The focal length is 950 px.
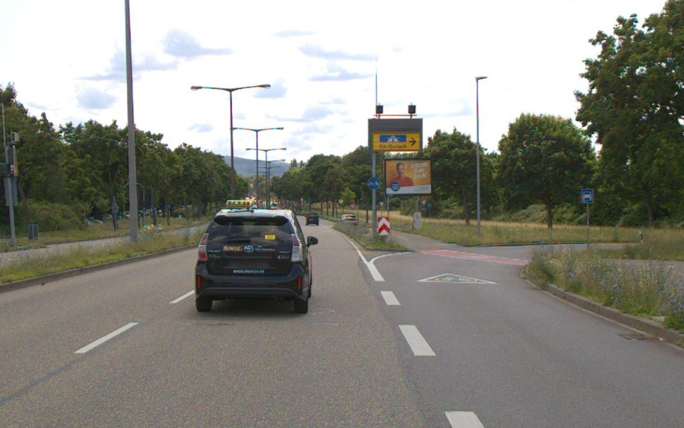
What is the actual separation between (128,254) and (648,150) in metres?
26.1

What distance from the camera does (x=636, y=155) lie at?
2094 inches

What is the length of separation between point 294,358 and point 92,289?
9.32 meters

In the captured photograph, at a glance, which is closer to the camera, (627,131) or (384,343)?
(384,343)

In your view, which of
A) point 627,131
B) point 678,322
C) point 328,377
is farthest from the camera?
point 627,131

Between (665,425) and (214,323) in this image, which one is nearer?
(665,425)

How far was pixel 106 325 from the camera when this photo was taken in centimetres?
1249

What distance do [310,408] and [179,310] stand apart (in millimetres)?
7449

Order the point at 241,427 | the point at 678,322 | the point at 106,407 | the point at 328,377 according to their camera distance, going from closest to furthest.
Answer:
the point at 241,427 < the point at 106,407 < the point at 328,377 < the point at 678,322

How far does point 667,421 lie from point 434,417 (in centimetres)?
174

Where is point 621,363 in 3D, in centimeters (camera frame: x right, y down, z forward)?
(290, 148, 995)

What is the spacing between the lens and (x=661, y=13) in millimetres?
45927

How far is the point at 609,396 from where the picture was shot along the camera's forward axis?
810cm

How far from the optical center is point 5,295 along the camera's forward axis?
657 inches

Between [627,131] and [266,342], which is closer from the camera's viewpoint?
[266,342]

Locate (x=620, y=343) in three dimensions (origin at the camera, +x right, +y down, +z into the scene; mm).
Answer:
(3388, 1508, 11648)

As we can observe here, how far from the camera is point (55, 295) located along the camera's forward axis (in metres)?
16.9

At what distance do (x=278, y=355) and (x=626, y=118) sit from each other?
3751cm

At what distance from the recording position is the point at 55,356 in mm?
9704

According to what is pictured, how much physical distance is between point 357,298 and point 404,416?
9994 mm

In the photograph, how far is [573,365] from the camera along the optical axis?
9.77 m

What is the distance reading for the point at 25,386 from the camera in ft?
26.1

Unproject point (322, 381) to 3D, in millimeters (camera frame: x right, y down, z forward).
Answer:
(-180, 1427, 8534)
